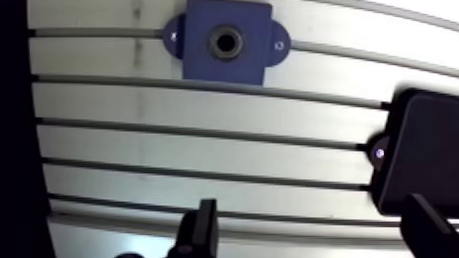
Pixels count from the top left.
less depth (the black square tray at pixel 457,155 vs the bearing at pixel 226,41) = bearing
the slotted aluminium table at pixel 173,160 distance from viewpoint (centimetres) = 41.0
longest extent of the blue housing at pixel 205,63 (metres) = 0.120
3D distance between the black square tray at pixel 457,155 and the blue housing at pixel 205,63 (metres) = 0.305
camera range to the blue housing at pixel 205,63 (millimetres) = 336
